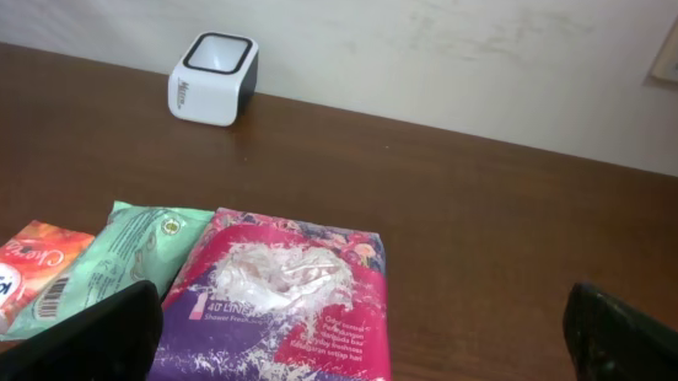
Input: If a printer prints this photo starting from its top edge, which of the barcode or the mint-green packet at (144, 243) gets printed first?
Output: the mint-green packet
Input: If you stood where the camera is, facing the same way, which way, left or right, would you turn your head to look straight at the barcode?
Output: left
Input: Seen through the back of a slide of this image, which side holds the barcode, left or right?
Output: right
Input: If a level laser beam moves downward across the image from its top, which of the barcode or the mint-green packet at (144, 243) does it cross first?
Output: the mint-green packet
